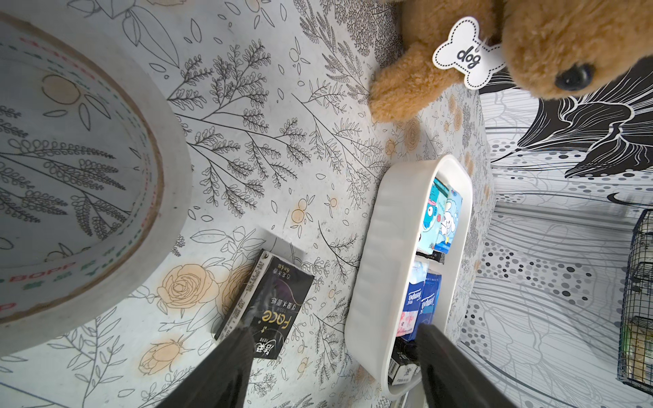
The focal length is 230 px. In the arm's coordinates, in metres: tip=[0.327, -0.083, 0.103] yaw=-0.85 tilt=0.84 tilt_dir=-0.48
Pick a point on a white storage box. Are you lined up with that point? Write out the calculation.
White storage box: at (404, 189)
Where the gripper would land if lowered straight down: (232, 263)
Error right in the picture ~ 0.161 m
Error up in the picture ~ 0.037 m
Picture right, in the arm's axes = (cos(yaw), sin(yaw)) = (cos(-0.85), sin(-0.85)) = (0.660, -0.751)
Picture up, in the arm's axes = (-sin(yaw), cos(yaw)) = (0.751, 0.660)
Move = error right * picture right + error up * picture up = 0.161 * (0.660, -0.751) + 0.037 * (0.751, 0.660) = (0.134, -0.096) m
New position = tip + move = (0.327, -0.083) + (0.134, -0.096) = (0.461, -0.179) m
Distance to move = sqrt(0.134**2 + (-0.096)**2) = 0.165 m
Lined up (within 0.02 m)? 0.165 >= 0.02, so no
